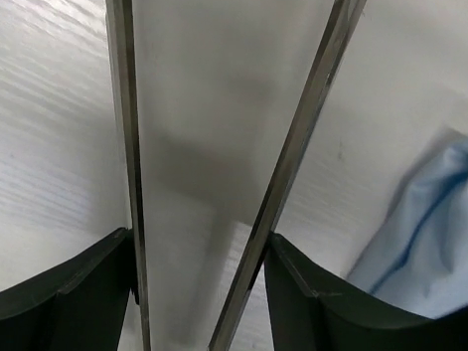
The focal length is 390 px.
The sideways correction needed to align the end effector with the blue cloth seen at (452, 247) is 9.5 centimetres to the right.
